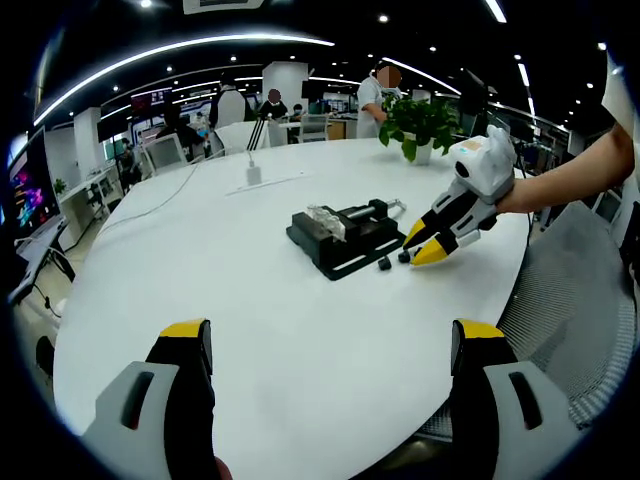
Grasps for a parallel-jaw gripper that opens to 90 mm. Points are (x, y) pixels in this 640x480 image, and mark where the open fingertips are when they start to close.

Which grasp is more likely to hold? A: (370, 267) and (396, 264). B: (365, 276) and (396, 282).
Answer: A

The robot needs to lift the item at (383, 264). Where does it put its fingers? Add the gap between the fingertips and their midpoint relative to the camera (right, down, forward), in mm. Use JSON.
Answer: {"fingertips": [[369, 263], [398, 269]], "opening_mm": 40, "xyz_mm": [74, 42, 271]}

